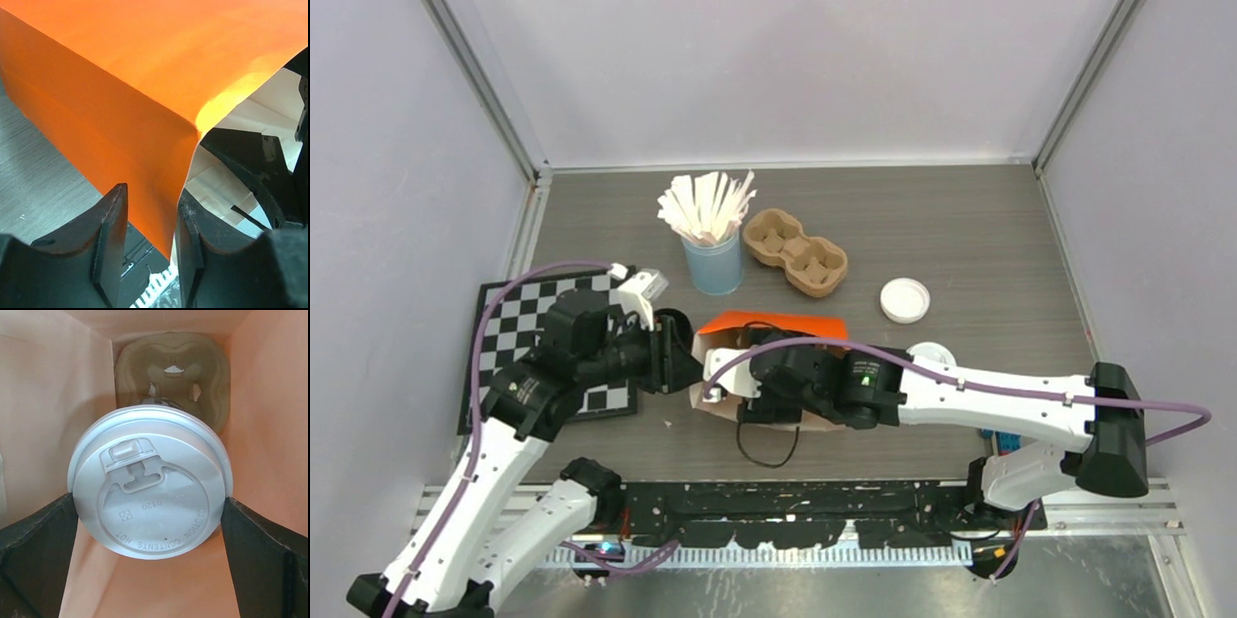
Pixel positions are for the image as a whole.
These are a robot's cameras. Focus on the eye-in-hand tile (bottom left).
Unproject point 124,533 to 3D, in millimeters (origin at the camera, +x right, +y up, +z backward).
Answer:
(-15, -36, -143)

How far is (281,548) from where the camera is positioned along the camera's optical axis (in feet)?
0.257

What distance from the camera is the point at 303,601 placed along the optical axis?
67 millimetres

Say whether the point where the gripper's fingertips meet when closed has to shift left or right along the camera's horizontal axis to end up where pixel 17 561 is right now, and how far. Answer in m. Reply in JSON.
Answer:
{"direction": "left", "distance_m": 0.038}

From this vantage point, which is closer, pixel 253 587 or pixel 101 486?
pixel 253 587

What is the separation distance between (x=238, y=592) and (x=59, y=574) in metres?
0.077

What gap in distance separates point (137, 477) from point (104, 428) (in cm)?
2.7

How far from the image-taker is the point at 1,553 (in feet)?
0.240

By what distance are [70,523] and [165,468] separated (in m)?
0.053

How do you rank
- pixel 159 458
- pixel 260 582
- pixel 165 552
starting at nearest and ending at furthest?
pixel 260 582 → pixel 159 458 → pixel 165 552

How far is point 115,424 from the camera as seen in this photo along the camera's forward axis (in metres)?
0.129

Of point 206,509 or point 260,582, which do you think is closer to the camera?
point 260,582

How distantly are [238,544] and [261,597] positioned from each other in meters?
0.026

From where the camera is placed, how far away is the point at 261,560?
92 millimetres

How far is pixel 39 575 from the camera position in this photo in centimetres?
9.7

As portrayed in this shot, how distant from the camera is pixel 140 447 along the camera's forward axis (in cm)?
12.4

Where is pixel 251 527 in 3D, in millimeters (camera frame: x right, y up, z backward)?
(36, -23, -102)

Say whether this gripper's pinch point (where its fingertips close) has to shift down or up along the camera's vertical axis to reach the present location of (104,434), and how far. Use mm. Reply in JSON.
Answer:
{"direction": "up", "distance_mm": 34}

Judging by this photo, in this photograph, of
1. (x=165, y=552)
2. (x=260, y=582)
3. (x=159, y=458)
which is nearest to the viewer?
(x=260, y=582)

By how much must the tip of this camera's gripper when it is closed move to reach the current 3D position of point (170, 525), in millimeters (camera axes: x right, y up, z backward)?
(11, -11, 8)

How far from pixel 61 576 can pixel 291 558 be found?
9.3 centimetres

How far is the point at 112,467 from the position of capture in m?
0.125

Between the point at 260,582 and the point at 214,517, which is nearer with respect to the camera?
the point at 260,582

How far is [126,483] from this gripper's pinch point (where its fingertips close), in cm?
2.2

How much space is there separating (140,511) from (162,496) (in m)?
0.014

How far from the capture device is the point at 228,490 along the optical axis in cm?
13.7

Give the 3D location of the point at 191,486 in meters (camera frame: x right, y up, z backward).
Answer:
(0.018, -0.011, -0.131)
